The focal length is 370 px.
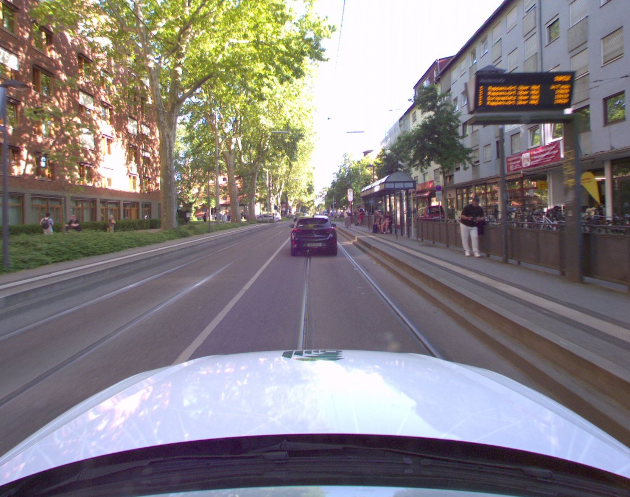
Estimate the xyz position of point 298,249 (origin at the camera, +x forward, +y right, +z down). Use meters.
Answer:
(12.88, -0.60, 0.01)

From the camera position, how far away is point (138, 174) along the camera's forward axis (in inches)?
1568

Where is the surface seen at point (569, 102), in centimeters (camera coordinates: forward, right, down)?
(597, 421, -241)

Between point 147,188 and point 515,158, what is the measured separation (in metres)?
37.6

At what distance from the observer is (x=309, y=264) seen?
1135cm

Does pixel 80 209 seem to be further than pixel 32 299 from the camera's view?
Yes

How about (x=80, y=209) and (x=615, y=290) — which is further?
(x=80, y=209)

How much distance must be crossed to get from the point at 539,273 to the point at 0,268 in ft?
38.1

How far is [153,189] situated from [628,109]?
142ft

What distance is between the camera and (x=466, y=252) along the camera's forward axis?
33.2 feet

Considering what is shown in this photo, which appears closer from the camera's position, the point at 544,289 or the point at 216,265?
the point at 544,289

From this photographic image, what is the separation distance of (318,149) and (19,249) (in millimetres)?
64580

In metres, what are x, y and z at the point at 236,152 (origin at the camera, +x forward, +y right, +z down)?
(47.47, -10.55, -12.59)

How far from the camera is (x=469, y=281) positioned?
616 centimetres

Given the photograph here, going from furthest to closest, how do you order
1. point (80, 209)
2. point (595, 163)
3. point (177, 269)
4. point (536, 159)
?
point (80, 209)
point (536, 159)
point (595, 163)
point (177, 269)

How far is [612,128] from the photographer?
16.4 meters

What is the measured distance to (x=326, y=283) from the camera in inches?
316

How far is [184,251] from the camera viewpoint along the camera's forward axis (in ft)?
46.3

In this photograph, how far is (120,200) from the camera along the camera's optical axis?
1418 inches

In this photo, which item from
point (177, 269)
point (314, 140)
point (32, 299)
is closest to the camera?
point (32, 299)

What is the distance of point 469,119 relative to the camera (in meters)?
6.12

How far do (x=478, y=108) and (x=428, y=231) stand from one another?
8911 millimetres

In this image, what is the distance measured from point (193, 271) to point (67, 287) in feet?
10.6
